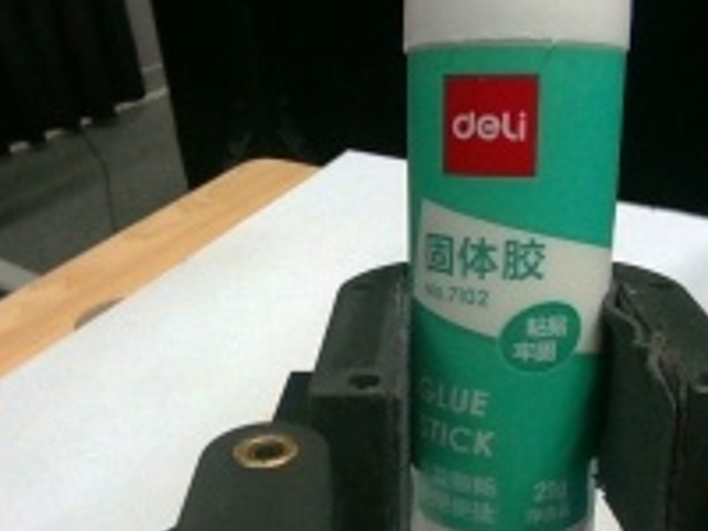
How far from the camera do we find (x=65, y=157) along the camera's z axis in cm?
239.0

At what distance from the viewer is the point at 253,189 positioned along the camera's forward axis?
2.098 feet

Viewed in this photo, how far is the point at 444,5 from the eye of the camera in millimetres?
83

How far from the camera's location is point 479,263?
0.084 m

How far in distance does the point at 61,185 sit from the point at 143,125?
47.1 cm

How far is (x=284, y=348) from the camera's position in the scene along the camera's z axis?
41.6 cm

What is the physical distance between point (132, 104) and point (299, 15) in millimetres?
1620

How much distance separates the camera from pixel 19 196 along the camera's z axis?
7.065 feet

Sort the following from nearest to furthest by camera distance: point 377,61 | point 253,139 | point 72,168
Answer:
1. point 377,61
2. point 253,139
3. point 72,168

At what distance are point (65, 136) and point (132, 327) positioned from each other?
89.45 inches

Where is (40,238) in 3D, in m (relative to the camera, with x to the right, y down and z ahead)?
(-0.744, -0.061, 1.929)

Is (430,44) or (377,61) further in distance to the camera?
(377,61)

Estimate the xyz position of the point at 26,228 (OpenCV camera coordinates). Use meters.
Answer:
(-0.798, -0.088, 1.983)

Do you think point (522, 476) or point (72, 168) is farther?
point (72, 168)

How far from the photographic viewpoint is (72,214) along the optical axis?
6.725 ft

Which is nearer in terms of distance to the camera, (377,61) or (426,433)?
(426,433)

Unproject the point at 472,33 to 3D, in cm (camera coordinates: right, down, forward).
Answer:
(1.3, -2.5, 8.2)

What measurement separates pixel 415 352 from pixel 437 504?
1.9cm

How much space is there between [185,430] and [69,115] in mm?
2363

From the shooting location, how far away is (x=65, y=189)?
2185 millimetres

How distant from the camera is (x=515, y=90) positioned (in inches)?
3.25

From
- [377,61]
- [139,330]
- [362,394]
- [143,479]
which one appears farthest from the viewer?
[377,61]

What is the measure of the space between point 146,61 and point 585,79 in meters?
2.839
